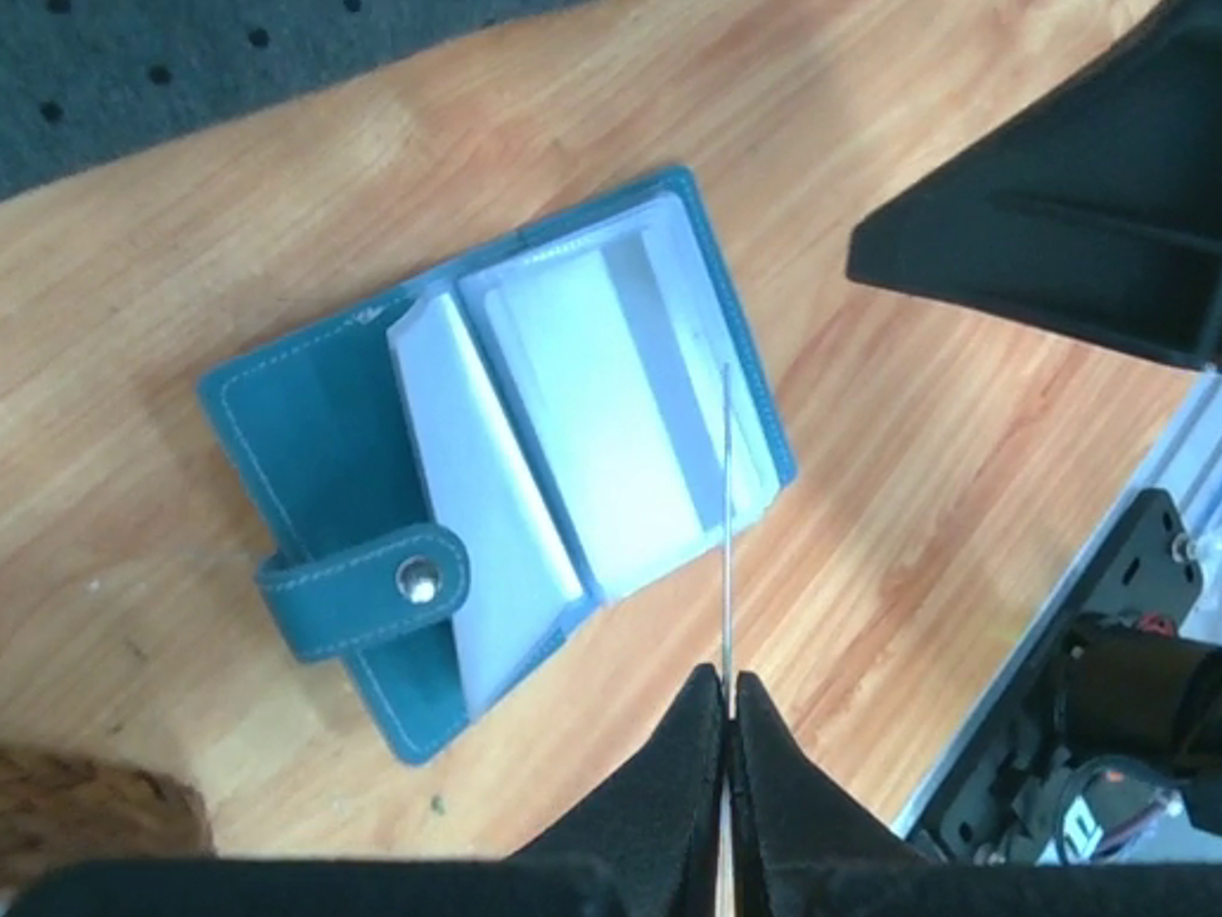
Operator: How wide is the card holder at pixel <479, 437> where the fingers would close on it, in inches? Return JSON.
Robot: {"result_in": 3.9}
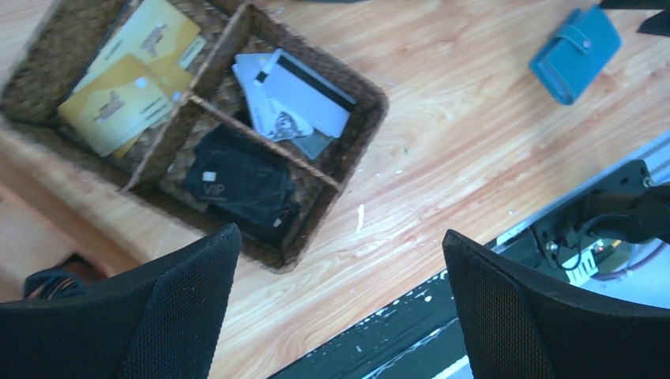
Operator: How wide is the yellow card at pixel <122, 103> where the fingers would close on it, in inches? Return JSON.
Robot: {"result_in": 3.4}
